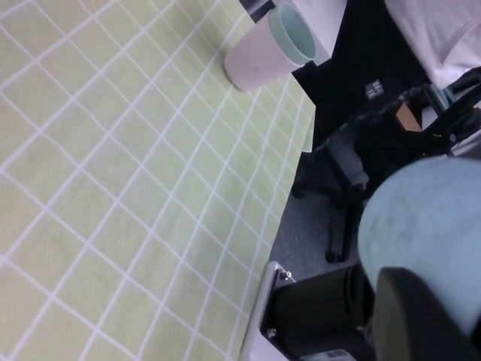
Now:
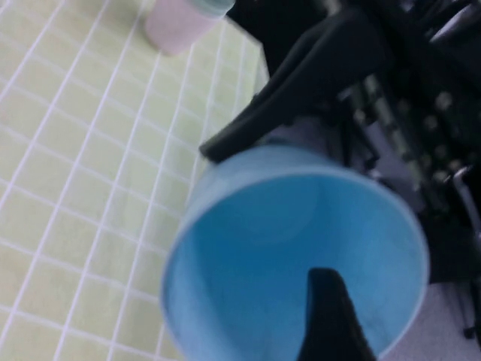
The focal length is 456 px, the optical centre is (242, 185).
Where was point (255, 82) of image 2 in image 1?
[305, 139]
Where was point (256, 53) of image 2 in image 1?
[311, 113]
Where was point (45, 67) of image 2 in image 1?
[134, 67]
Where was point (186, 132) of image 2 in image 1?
[241, 165]
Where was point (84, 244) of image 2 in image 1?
[132, 246]
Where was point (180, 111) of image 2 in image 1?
[240, 144]
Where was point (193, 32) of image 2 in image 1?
[270, 74]
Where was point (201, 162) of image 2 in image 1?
[248, 198]
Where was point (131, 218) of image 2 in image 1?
[179, 233]
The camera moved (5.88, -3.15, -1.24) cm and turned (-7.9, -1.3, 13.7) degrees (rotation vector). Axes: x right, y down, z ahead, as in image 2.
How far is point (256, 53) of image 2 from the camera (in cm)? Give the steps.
Same point in image 1: (311, 113)
Lens distortion: small
Without the rotation = (311, 113) rotated by (7.9, 1.3, -13.7) degrees = (297, 31)
Disparity in x = 297 − 256 = 41 px
Pixels from centre = 297 − 242 = 55 px
Depth = (focal length × move right − pixels from centre × move ahead) / disparity = (456 × 5.88 − 55 × (-1.24)) / 41 = (2681.28 − (-68.2)) / 41 = 2749.48 / 41 = 67.1 cm
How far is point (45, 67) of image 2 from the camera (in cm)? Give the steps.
Same point in image 1: (134, 67)
Lens distortion: small
Without the rotation = (134, 67) rotated by (7.9, 1.3, -13.7) degrees = (107, 28)
Disparity in x = 107 − 45 = 62 px
Pixels from centre = 107 − 242 = -135 px
Depth = (focal length × move right − pixels from centre × move ahead) / disparity = (456 × 5.88 − (-135) × (-1.24)) / 62 = (2681.28 − 167.4) / 62 = 2513.88 / 62 = 40.5 cm
